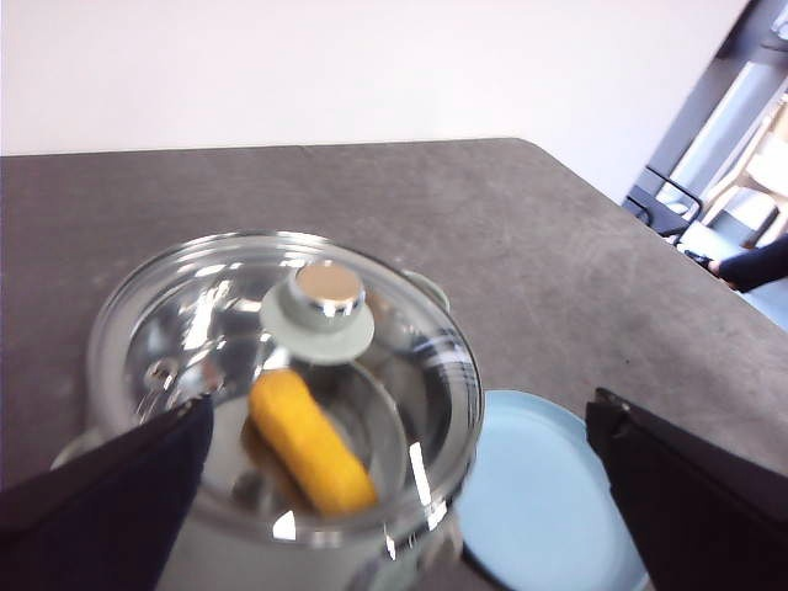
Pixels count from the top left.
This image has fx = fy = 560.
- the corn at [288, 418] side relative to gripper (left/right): Left.
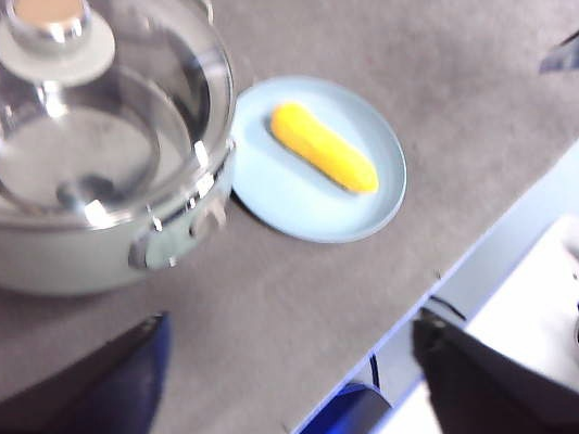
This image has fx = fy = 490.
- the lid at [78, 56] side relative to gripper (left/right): Left.
